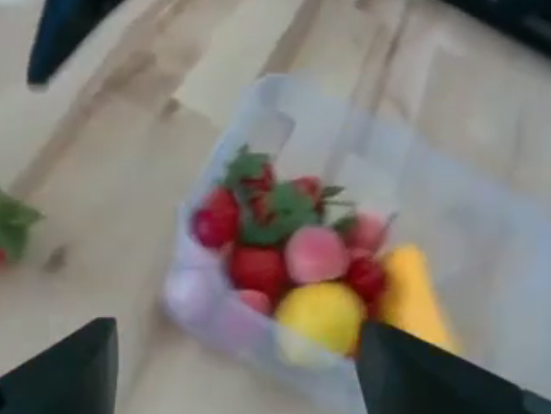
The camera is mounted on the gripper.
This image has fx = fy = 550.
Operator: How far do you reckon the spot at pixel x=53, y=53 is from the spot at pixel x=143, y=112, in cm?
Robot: 13.5 cm
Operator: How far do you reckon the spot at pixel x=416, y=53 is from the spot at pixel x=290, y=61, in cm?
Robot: 14.7 cm
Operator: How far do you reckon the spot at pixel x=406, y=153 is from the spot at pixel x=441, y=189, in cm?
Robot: 3.9 cm
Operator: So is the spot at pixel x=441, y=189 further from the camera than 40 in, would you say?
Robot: no
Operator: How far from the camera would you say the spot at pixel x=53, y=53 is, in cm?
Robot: 23.6 cm
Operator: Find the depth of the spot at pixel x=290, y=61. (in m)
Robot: 0.467 m
